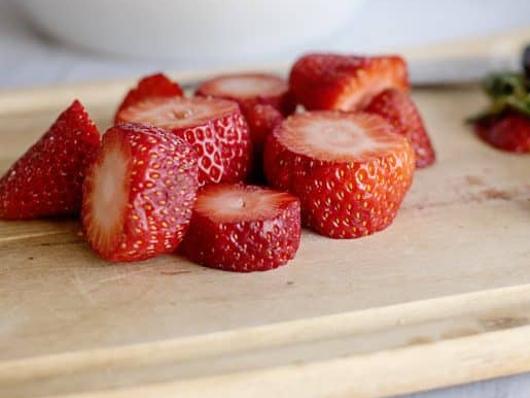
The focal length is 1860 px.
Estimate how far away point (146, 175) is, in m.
0.41
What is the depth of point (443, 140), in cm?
49.5
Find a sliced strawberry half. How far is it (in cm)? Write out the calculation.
Pixel: (341, 170)
Edges: (267, 141), (404, 194)
Size in pixels = sqrt((404 - 267)**2 + (194 - 141)**2) = 147 px
True size ~ 3.5 cm
Depth = focal length * true size / size in pixels = 1860 * 3.5 / 147 = 44.3 cm
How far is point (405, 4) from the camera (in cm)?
65.2
